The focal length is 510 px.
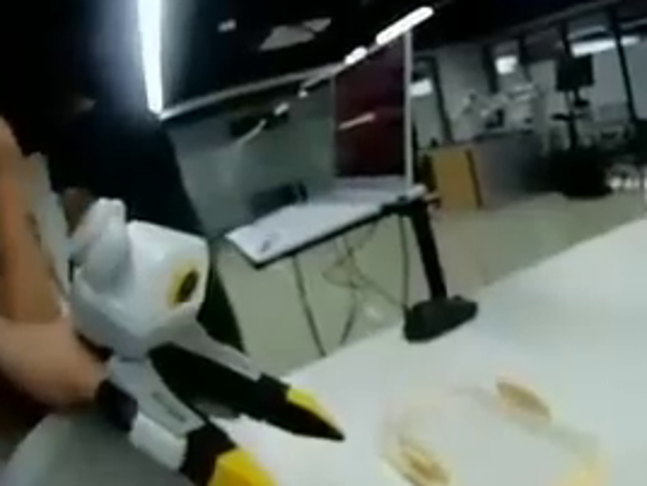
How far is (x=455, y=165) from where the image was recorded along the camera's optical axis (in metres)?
4.890

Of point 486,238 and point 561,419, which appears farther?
point 486,238

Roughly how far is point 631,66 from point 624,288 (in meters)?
4.922

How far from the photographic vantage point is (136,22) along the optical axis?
146.46 inches

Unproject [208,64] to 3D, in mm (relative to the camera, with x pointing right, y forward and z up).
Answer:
(-1319, 5272, 1938)

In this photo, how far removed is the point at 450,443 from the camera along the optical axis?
37.2cm

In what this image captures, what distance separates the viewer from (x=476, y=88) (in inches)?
207.01

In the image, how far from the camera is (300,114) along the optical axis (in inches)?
200.58

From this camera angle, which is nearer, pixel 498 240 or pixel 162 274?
pixel 162 274

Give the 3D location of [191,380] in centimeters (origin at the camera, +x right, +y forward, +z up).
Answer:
(-8.9, 32.1, -8.6)

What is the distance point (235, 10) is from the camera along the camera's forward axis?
4.311 meters

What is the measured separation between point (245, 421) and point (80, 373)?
0.296 meters

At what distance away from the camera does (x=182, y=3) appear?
385.1cm

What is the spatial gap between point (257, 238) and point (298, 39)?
4.846 meters

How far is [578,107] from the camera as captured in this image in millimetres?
4564

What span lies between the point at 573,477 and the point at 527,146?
4.974 meters

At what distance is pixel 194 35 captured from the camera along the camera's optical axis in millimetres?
4490

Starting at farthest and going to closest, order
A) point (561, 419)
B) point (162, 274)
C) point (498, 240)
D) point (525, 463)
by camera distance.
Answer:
point (498, 240) > point (561, 419) > point (525, 463) > point (162, 274)

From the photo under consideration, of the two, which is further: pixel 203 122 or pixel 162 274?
pixel 203 122

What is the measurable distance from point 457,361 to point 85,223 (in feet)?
1.278

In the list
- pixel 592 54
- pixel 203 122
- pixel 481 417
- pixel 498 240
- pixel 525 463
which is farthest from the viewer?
pixel 203 122

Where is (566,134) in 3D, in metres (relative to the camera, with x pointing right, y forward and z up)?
(2.364, 4.665, 1.165)

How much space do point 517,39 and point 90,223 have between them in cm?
555.7
